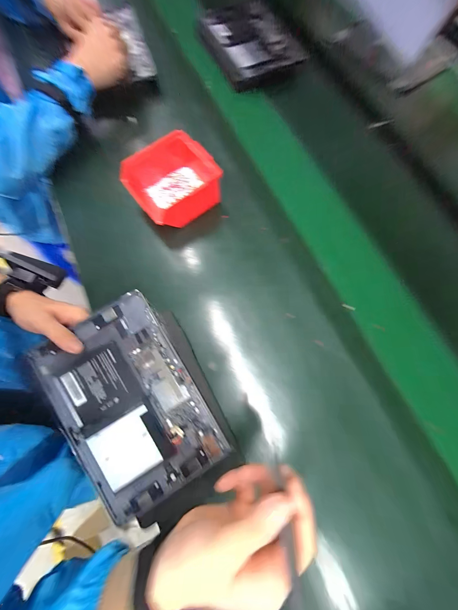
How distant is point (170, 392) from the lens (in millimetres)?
287

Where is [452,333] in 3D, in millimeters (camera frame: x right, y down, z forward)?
(858, 108, 797)

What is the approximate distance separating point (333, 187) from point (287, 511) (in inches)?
30.27

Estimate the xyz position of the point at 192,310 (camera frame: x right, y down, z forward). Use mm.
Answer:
(-104, 14, 588)

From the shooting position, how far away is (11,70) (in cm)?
54.6

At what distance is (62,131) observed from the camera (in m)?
0.371

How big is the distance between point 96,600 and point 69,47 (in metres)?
0.956

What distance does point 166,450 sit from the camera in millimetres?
280

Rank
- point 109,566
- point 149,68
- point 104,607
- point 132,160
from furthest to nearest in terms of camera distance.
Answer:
point 149,68
point 132,160
point 109,566
point 104,607

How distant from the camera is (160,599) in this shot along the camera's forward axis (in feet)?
0.551

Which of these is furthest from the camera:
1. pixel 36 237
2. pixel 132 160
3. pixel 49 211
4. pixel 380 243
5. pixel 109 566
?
pixel 380 243

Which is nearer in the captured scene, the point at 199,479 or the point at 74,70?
the point at 199,479

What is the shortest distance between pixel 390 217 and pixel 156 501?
0.952 m

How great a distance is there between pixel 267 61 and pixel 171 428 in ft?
2.540

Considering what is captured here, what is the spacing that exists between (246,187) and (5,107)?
0.429m

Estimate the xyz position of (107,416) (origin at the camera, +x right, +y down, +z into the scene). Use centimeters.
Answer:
(-16.0, 14.8, 27.4)

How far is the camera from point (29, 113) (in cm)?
36.1

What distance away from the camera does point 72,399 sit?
0.275 m

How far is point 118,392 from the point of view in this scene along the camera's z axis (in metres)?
0.282

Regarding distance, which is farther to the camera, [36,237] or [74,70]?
[36,237]

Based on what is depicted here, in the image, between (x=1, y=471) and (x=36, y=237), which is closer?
(x=1, y=471)

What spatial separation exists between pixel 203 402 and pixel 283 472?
13.6 centimetres

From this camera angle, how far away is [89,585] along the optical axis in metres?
0.204
